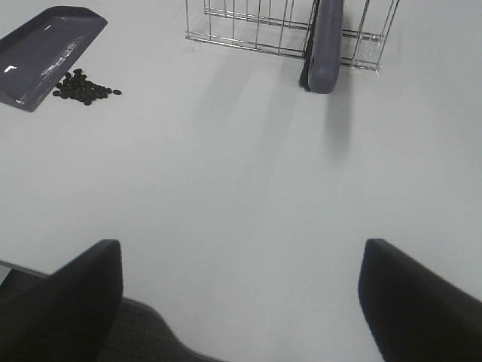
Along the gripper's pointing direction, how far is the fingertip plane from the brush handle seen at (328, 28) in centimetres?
32 cm
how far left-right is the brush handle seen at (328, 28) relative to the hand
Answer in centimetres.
Right: 10 cm
